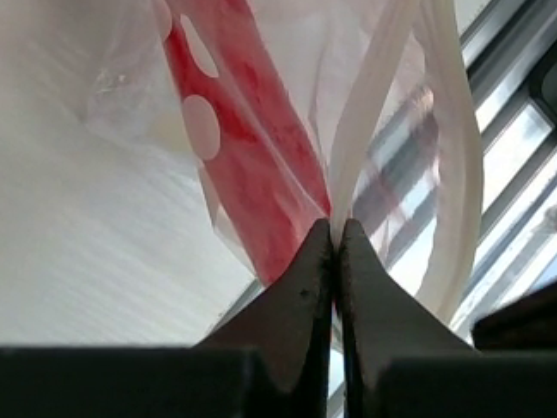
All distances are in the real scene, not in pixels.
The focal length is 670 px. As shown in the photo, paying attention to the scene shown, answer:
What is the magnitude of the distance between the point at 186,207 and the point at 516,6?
0.17 metres

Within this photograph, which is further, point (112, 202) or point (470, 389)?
point (112, 202)

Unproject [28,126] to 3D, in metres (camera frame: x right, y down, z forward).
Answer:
(-0.088, -0.030, 0.241)

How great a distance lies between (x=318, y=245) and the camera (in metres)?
0.13

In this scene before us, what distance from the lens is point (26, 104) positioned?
239mm

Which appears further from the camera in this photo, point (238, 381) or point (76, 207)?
point (76, 207)

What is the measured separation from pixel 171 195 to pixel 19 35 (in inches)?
3.08

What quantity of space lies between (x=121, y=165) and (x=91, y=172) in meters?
0.01

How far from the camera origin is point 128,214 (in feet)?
0.85

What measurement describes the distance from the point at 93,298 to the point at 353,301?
18.9cm

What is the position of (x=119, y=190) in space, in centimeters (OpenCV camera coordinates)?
(-5.9, -0.8, 25.7)

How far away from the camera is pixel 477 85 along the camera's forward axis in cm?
28.6

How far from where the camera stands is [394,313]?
93 mm

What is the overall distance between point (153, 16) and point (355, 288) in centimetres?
16.1

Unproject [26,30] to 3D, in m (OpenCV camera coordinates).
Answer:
(-0.086, -0.061, 0.231)

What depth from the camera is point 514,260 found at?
318mm

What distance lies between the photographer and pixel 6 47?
231 mm

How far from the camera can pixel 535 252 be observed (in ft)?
1.05

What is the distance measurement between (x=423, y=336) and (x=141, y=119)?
0.19m

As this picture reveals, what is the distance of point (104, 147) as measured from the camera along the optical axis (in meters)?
0.25
